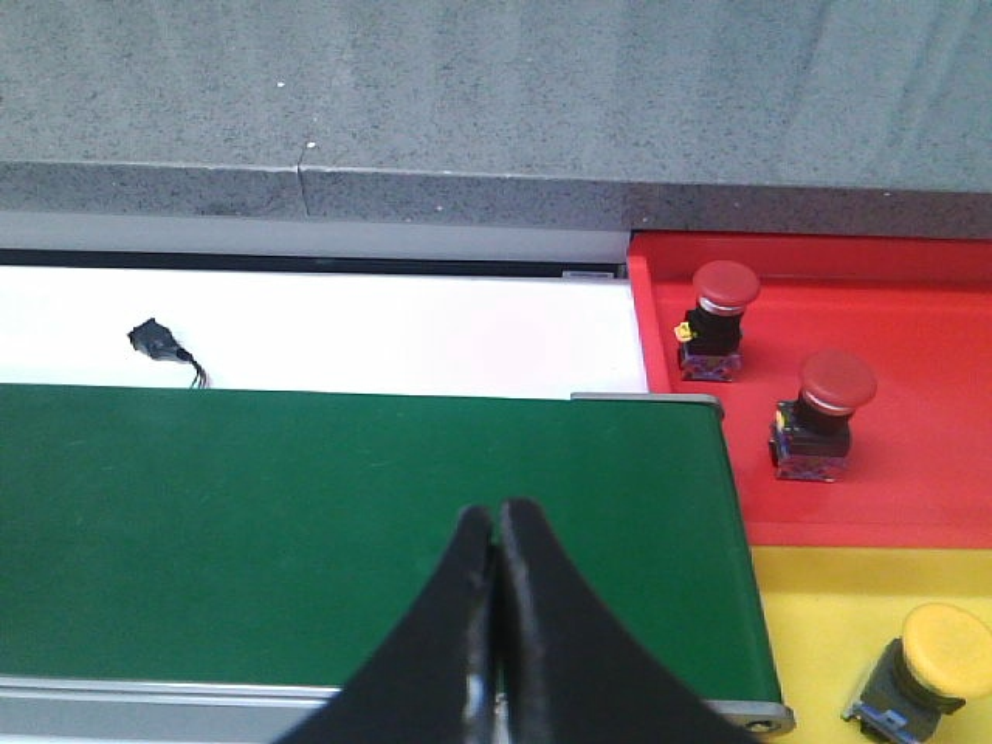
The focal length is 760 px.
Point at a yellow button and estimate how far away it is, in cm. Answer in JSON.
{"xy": [946, 642], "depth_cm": 29.9}
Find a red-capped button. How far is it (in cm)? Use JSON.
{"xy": [839, 380], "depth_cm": 39.4}
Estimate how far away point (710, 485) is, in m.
0.36
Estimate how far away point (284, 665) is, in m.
0.30
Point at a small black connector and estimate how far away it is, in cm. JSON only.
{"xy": [152, 340], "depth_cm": 50.2}
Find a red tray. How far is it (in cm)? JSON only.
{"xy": [904, 303], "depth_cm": 54.2}
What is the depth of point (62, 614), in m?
0.32
